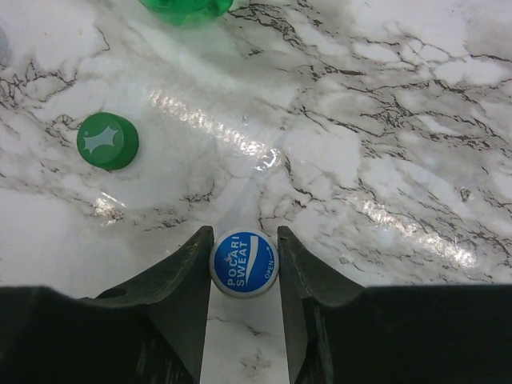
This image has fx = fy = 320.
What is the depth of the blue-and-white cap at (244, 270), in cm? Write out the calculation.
Physical span ≈ 2.6 cm
Edge pixels: (244, 230), (244, 297)
Span in the image = 297 − 230 = 67 px
Distance from the camera = focal length × physical span / span in the image = 320 × 2.6 / 67 = 12.4 cm
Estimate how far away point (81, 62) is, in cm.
17.7
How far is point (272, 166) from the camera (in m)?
0.17
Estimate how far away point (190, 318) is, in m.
0.10
